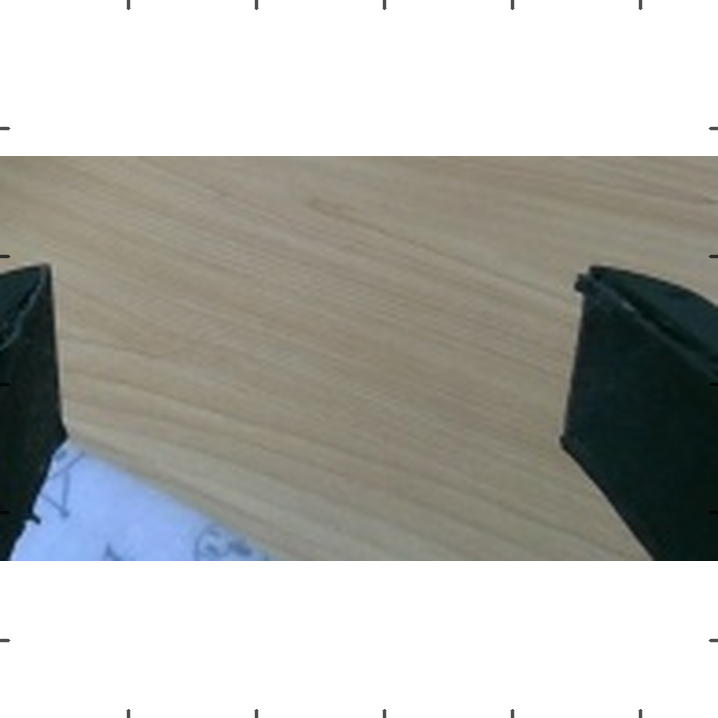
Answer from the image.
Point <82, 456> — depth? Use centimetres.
21.6 centimetres

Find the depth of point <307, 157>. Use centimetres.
33.2 centimetres

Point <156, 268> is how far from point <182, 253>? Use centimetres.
1.2 centimetres

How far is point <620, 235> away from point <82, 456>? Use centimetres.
20.5 centimetres

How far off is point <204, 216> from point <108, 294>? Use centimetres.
5.2 centimetres

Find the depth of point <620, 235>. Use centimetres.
30.4 centimetres

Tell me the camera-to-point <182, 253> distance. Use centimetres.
29.6 centimetres

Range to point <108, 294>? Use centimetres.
28.2 centimetres

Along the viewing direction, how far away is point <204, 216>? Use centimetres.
30.9 centimetres

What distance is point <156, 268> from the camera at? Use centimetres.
29.1 centimetres

